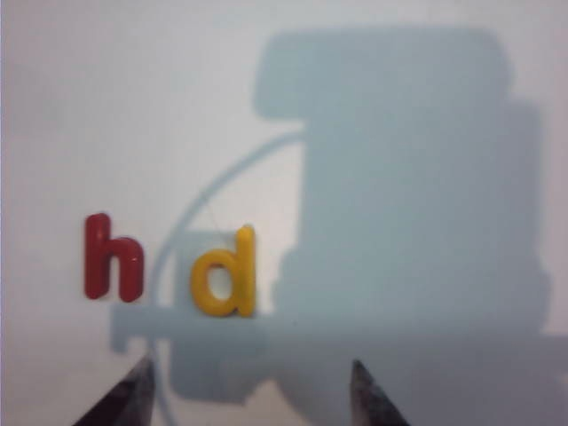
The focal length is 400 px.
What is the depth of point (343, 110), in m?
0.142
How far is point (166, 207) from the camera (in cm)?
15.3
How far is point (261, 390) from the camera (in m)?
0.153
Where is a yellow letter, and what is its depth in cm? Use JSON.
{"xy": [240, 264], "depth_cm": 14.6}
